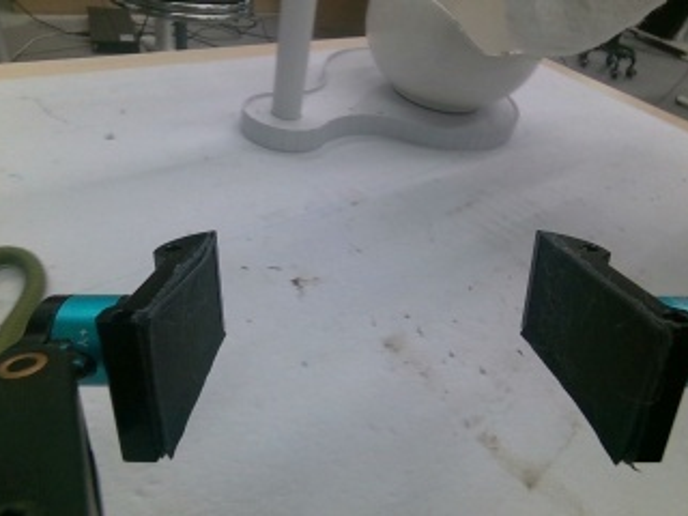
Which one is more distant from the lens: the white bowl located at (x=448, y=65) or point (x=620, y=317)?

The white bowl located at (x=448, y=65)

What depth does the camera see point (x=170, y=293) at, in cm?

7.9 centimeters

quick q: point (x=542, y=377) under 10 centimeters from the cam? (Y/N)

N

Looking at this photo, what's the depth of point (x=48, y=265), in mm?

191 millimeters

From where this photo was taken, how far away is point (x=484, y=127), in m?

0.357 meters

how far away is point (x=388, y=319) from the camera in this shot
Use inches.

8.1 inches

